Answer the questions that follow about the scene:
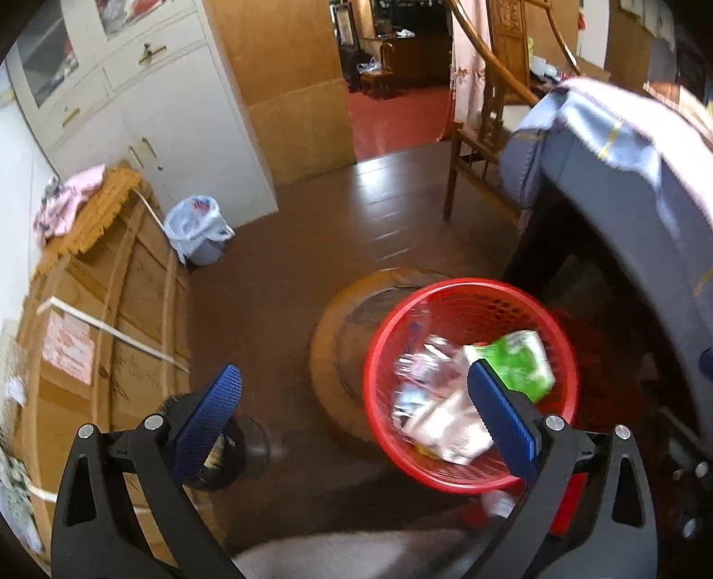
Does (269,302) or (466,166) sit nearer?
(466,166)

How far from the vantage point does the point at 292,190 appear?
4.444 ft

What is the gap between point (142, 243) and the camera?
74.8cm

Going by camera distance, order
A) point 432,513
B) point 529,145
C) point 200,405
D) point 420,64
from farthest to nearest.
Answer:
point 420,64, point 432,513, point 529,145, point 200,405

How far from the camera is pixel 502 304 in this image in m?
0.280

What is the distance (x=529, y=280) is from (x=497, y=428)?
38.5 centimetres

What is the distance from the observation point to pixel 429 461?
0.799 feet

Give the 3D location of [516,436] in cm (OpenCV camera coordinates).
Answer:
(4.8, 4.4, 6.6)

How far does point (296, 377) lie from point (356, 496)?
408 millimetres

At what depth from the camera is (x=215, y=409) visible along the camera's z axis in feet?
0.270

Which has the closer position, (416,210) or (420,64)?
(416,210)

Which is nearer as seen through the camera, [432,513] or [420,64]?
[432,513]

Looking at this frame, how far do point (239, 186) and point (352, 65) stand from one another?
2724 millimetres

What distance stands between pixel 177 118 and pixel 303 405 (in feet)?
3.558

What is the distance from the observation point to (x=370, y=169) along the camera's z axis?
4.562 feet

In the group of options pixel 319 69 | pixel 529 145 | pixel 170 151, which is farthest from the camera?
pixel 319 69

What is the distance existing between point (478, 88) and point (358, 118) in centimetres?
111.4

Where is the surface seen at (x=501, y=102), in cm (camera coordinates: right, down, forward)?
(38.0, -48.6, 53.6)

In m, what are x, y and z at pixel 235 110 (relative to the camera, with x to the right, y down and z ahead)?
(-0.449, -0.661, 0.811)

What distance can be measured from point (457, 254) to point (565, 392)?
0.862 meters

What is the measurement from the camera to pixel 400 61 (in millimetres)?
2294

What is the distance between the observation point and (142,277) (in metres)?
0.714

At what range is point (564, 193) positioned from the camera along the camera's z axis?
0.226 metres
